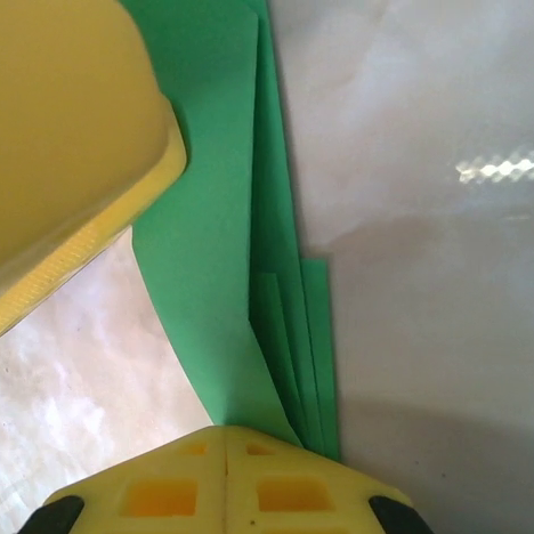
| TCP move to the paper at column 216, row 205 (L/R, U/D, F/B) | 0 inches to the left, then 2 inches up, then 0 inches forward |
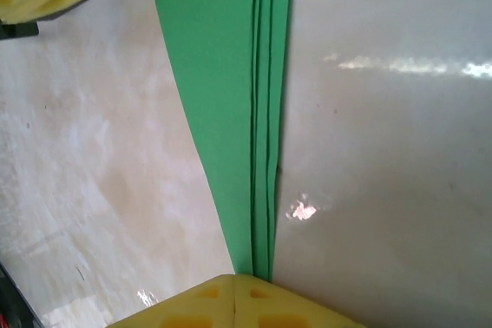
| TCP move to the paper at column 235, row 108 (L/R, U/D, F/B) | 0 inches to the left, then 2 inches up, then 0 inches forward |
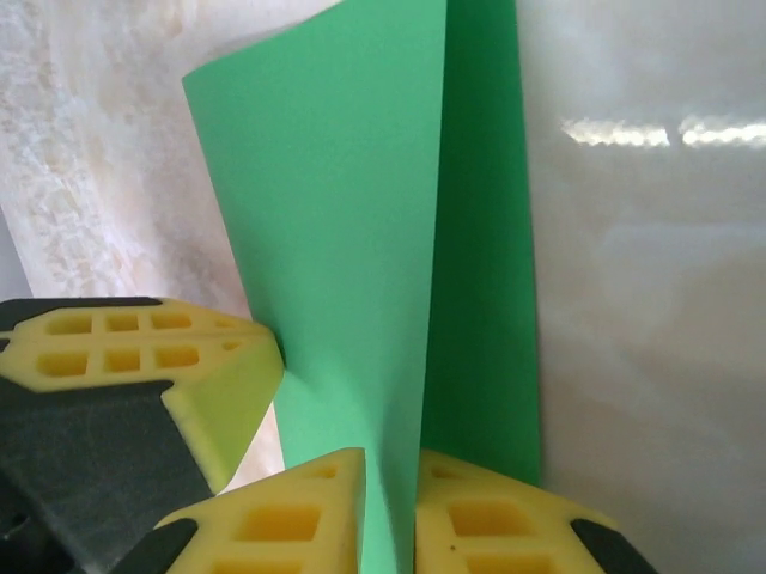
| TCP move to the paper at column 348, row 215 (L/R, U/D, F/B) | 0 inches to the left, then 2 inches up, then 1 inch forward |
